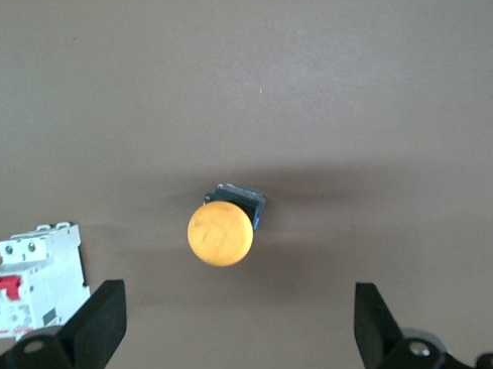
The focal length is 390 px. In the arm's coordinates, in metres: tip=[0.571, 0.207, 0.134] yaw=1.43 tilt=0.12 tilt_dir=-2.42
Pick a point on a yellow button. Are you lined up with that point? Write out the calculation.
Yellow button: at (220, 231)
Where the gripper would land: (271, 219)
Offset right in the picture ~ -0.024 m
Offset up in the picture ~ 0.010 m (measured parallel to the ground, though from here the point appears below the landing spot)
Picture right, in the arm's axes = (cos(yaw), sin(yaw)) = (cos(1.43), sin(1.43)) = (0.140, 0.990)
Picture up, in the arm's axes = (-sin(yaw), cos(yaw)) = (-0.990, 0.140)
Move = offset right * picture right + offset up * picture up = -0.024 * (0.140, 0.990) + 0.010 * (-0.990, 0.140) = (-0.013, -0.022) m
Goal = tip + move = (0.571, 0.207) + (-0.013, -0.022) = (0.558, 0.185) m
Length of the move = sqrt((-0.013)**2 + (-0.022)**2) = 0.026 m
Lined up (within 0.02 m)? 0.026 >= 0.02, so no
